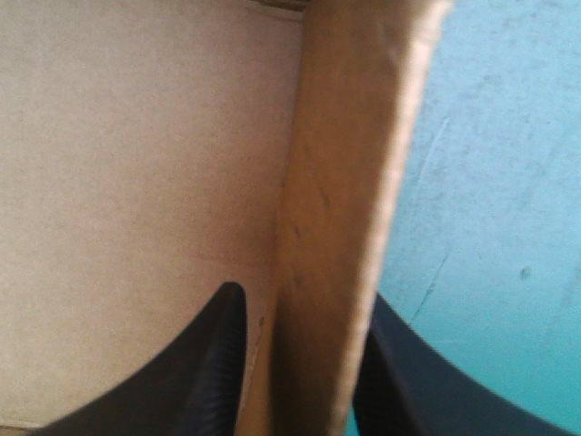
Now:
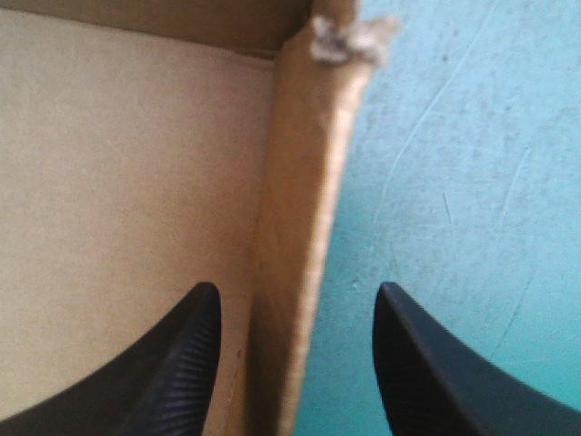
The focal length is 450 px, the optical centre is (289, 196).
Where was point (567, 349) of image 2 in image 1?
[483, 333]
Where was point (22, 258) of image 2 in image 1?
out of view
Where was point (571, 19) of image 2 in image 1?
out of view
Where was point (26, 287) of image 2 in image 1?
out of view
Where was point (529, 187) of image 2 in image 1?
[446, 160]
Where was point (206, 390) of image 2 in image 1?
on the gripper
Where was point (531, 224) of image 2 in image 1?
[447, 199]
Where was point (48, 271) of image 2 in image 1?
out of view
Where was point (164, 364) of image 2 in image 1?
on the gripper
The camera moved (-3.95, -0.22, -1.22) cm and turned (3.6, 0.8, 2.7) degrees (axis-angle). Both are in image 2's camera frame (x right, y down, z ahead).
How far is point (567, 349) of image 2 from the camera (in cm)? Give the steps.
Match in image 1: (483, 333)
Lens distortion: small
With the camera's turn undone = (483, 333) rotated by (-3.6, -0.8, -2.7) degrees = (487, 354)
Parallax in x = 487 − 567 = -80 px
Pixels from centre = 487 − 289 = 198 px
Depth = (focal length × move right − pixels from centre × move ahead) / parallax = (450 × (-3.95) − 198 × (-1.22)) / (-80) = (-1777.5 − (-241.56)) / (-80) = -1535.94 / (-80) = 19.2 cm
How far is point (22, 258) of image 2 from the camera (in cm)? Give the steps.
Match in image 1: out of view, so can't triangulate
Estimated depth ≈ 17.4 cm
